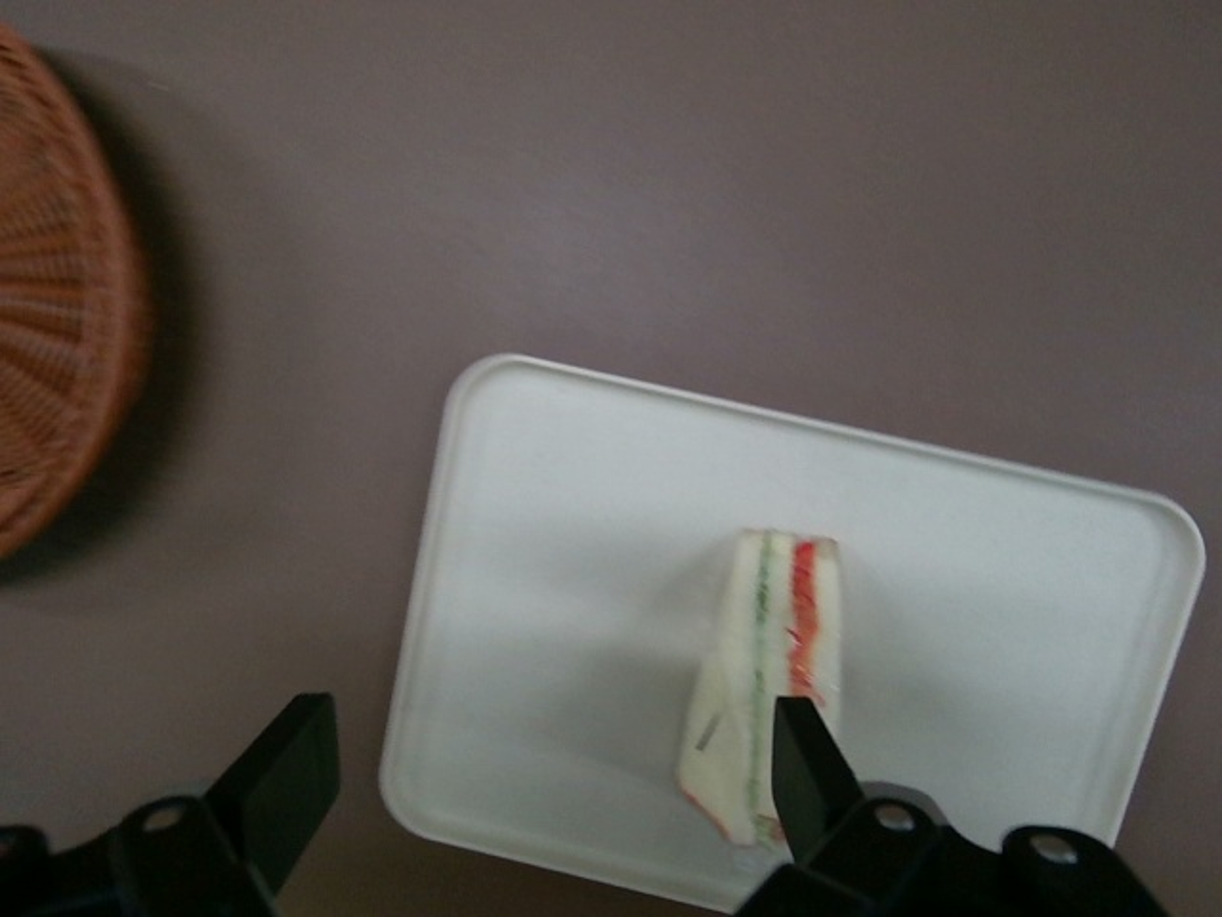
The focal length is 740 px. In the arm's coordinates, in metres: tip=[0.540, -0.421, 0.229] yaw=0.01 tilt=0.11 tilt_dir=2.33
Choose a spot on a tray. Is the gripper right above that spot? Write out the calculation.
Tray: pixel (573, 554)
Where the gripper would land: (624, 534)
Offset right in the picture ~ -0.027 m
Offset up in the picture ~ -0.011 m
Picture right, in the arm's axes = (cos(yaw), sin(yaw)) = (cos(0.01), sin(0.01)) = (1.000, 0.010)
Picture up, in the arm's axes = (-sin(yaw), cos(yaw)) = (-0.010, 1.000)
Move = offset right * picture right + offset up * picture up = -0.027 * (1.000, 0.010) + (-0.011) * (-0.010, 1.000) = (-0.027, -0.011) m
Goal = tip + move = (0.540, -0.421) + (-0.027, -0.011) = (0.513, -0.432) m
Distance to move = sqrt((-0.027)**2 + (-0.011)**2) = 0.029 m
Lined up (within 0.02 m)? 0.029 >= 0.02, so no
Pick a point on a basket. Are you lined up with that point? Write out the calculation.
Basket: pixel (58, 306)
Where the gripper would land: (624, 534)
Offset right in the picture ~ -0.286 m
Offset up in the picture ~ 0.120 m
Picture right, in the arm's axes = (cos(yaw), sin(yaw)) = (cos(0.01), sin(0.01)) = (1.000, 0.010)
Picture up, in the arm's axes = (-sin(yaw), cos(yaw)) = (-0.010, 1.000)
Move = offset right * picture right + offset up * picture up = -0.286 * (1.000, 0.010) + 0.120 * (-0.010, 1.000) = (-0.287, 0.117) m
Goal = tip + move = (0.540, -0.421) + (-0.287, 0.117) = (0.253, -0.304) m
Distance to move = sqrt((-0.287)**2 + 0.117**2) = 0.310 m
Lined up (within 0.02 m)? 0.310 >= 0.02, so no
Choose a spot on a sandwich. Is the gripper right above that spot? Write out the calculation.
Sandwich: pixel (770, 679)
Where the gripper would land: (624, 534)
Offset right in the picture ~ 0.067 m
Offset up in the picture ~ -0.056 m
Picture right, in the arm's axes = (cos(yaw), sin(yaw)) = (cos(0.01), sin(0.01)) = (1.000, 0.010)
Picture up, in the arm's axes = (-sin(yaw), cos(yaw)) = (-0.010, 1.000)
Move = offset right * picture right + offset up * picture up = 0.067 * (1.000, 0.010) + (-0.056) * (-0.010, 1.000) = (0.068, -0.055) m
Goal = tip + move = (0.540, -0.421) + (0.068, -0.055) = (0.608, -0.476) m
Distance to move = sqrt(0.068**2 + (-0.055)**2) = 0.087 m
Lined up (within 0.02 m)? 0.087 >= 0.02, so no
